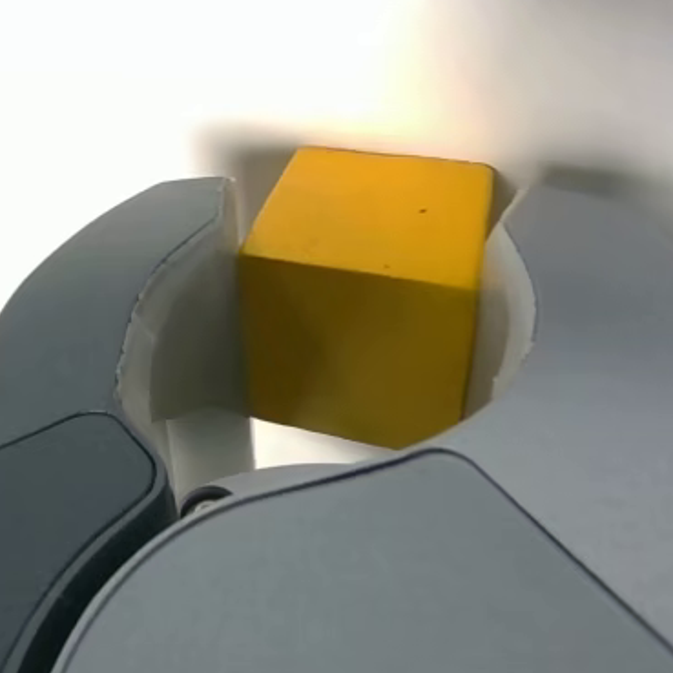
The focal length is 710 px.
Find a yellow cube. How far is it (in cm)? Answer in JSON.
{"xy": [365, 341], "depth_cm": 11.3}
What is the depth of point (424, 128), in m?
0.14
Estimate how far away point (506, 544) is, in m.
0.06
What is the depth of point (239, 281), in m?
0.12
